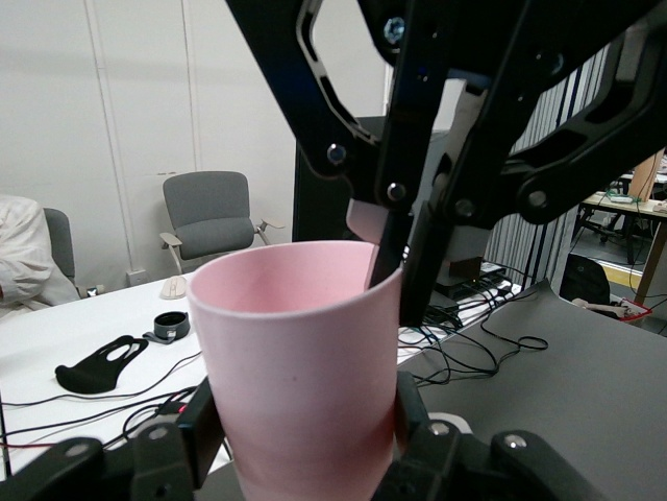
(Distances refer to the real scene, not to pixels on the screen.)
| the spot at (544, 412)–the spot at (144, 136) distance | 205cm |
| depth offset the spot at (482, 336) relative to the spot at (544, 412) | 22cm |
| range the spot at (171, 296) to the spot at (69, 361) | 30cm |
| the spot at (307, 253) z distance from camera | 15cm |
